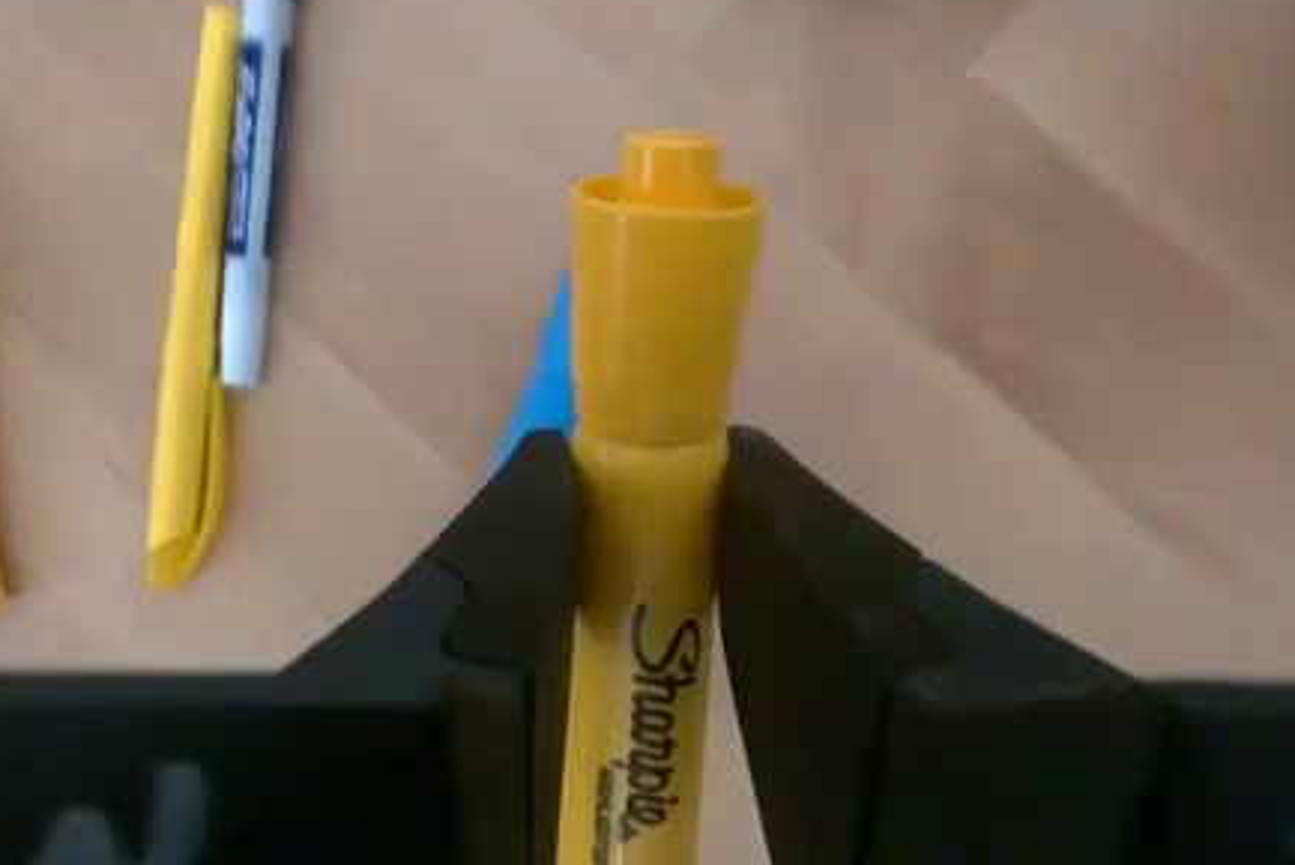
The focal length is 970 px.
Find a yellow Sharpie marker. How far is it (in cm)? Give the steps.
Location: (189, 417)
Opposite edges: (180, 581), (228, 8)
Apparent size = √((228 - 180)² + (581 - 8)²) = 575 px
Physical size ≈ 13.3 cm
Depth = focal length × physical size / apparent size = 970 × 13.3 / 575 = 22.4 cm
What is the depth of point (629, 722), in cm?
10.1
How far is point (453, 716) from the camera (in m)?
0.04
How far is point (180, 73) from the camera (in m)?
0.23
